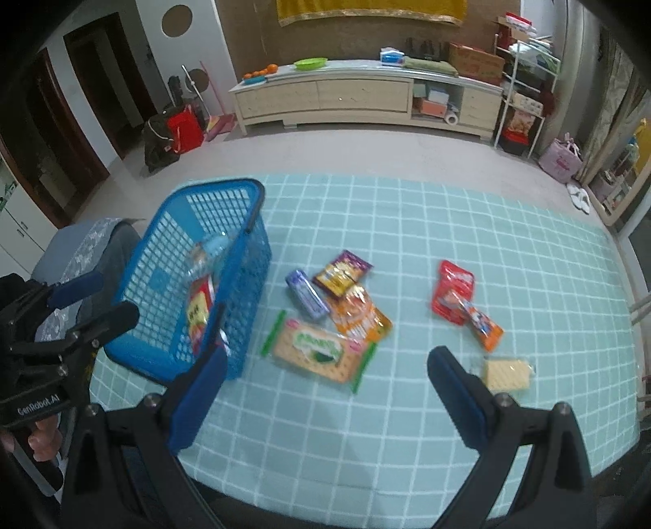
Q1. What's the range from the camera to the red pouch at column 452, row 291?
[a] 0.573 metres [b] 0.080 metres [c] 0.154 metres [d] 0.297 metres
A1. [d] 0.297 metres

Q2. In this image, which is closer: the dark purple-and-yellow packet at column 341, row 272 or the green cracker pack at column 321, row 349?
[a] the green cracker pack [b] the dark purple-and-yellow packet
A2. [a] the green cracker pack

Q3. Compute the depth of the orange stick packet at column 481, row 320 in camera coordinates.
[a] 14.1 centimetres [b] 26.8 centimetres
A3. [b] 26.8 centimetres

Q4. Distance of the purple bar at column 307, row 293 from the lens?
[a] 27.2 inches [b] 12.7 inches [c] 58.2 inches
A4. [b] 12.7 inches

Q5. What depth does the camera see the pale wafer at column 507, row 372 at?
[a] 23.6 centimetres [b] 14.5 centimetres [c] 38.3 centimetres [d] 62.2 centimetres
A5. [a] 23.6 centimetres

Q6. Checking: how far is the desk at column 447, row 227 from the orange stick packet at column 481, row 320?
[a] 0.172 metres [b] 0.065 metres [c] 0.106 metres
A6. [a] 0.172 metres

